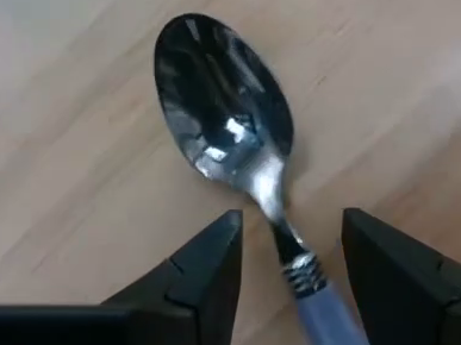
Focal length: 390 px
tell me up or down in the wrist image to point at the lavender-handled spoon at 235,146
A. down
B. up
B
Where's the lavender-handled spoon at 235,146 relative to the claw, left or right?
A. left
B. right
A
